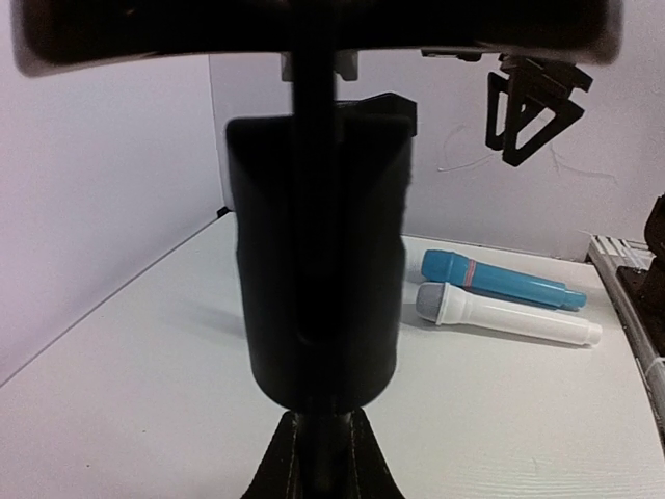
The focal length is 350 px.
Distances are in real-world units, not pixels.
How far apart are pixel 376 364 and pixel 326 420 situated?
0.055ft

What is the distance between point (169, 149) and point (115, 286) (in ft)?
0.84

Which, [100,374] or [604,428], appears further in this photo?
[100,374]

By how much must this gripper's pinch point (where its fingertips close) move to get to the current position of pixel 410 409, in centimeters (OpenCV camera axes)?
(8.1, 9.8, 19.9)

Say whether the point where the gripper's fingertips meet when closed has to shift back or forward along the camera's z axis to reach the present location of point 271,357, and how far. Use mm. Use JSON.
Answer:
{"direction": "back", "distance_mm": 30}

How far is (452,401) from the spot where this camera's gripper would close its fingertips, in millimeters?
253

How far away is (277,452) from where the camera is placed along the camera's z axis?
0.07m

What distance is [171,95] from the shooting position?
1.821 ft

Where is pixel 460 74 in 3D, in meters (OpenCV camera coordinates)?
(0.219, -0.268, 0.489)

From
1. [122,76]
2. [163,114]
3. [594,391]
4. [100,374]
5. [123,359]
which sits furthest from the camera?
[163,114]

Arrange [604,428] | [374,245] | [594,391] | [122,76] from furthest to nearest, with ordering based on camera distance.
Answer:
[122,76]
[594,391]
[604,428]
[374,245]

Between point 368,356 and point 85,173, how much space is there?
1.693 feet

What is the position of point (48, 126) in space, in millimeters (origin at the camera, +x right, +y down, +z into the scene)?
(-359, -153, 349)

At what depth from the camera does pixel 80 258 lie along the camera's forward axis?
0.43 metres

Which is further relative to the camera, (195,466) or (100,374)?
(100,374)

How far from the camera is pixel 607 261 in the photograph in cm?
46.2

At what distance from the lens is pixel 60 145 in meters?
0.37

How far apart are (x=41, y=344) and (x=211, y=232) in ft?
1.19

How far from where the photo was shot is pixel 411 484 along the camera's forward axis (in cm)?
22.5

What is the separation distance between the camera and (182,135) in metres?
0.60

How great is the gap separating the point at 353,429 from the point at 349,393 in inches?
0.66

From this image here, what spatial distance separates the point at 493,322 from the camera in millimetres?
359

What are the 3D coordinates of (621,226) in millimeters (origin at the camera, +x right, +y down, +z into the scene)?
(534, -31, 475)

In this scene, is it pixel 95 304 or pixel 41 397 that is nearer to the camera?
pixel 41 397

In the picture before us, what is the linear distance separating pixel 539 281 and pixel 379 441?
295 millimetres

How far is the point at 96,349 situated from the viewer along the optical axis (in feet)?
1.18

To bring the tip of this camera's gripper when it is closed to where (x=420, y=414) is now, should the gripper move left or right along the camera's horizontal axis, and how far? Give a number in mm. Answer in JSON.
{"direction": "right", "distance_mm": 88}
